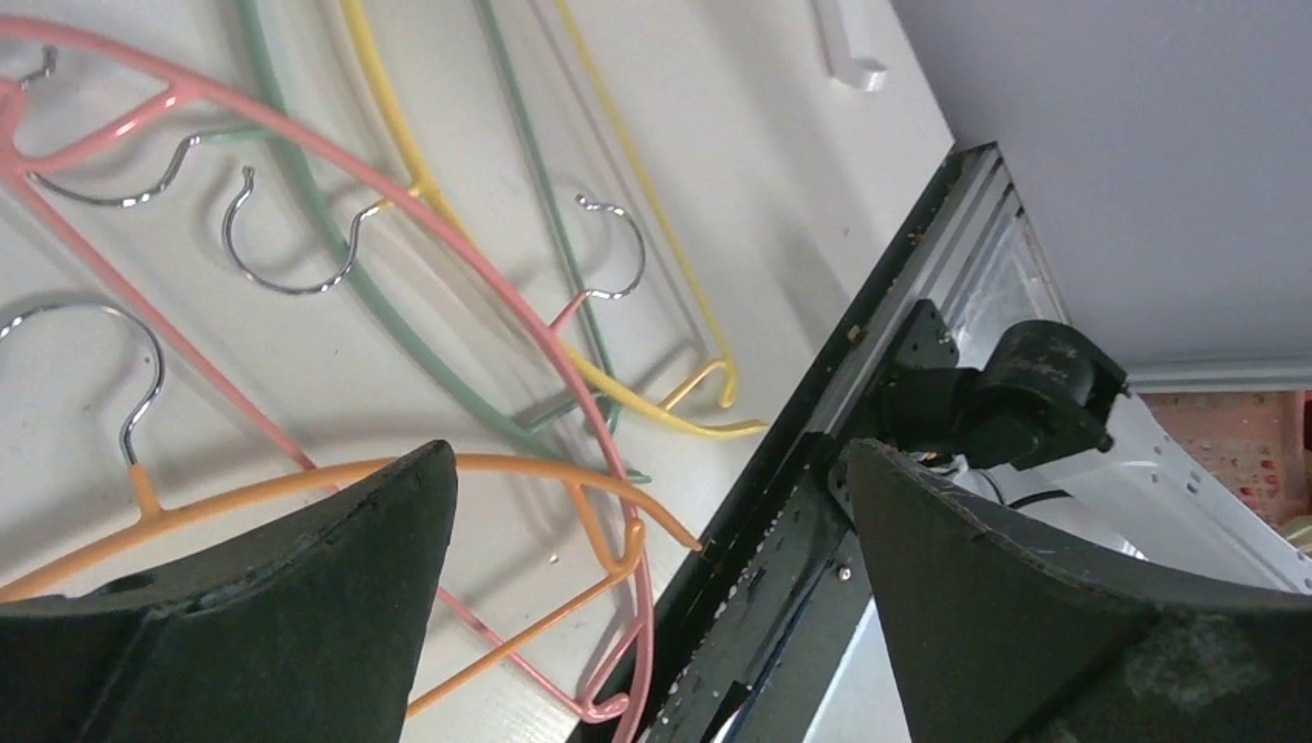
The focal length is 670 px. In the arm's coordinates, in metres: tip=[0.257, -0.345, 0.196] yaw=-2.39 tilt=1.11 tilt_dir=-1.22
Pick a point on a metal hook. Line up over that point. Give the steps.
Metal hook: at (61, 305)
Going straight down, the gripper lands at: (403, 445)
Offset right in the image ≈ -0.118 m
Offset up in the image ≈ 0.050 m
Image right, in the arm's axes = (cos(yaw), sin(yaw)) = (cos(-2.39), sin(-2.39)) = (-0.731, -0.683)
Image up, in the arm's axes = (-sin(yaw), cos(yaw)) = (0.683, -0.731)
Move = offset right · image right + offset up · image up = -0.118 · (-0.731, -0.683) + 0.050 · (0.683, -0.731) = (0.120, 0.044) m
New position = tip + move = (0.257, -0.345) + (0.120, 0.044) = (0.377, -0.301) m
Length of the move = √(0.120² + 0.044²) = 0.128 m
Already lined up (within 0.02 m)? 0.128 ≥ 0.02, so no
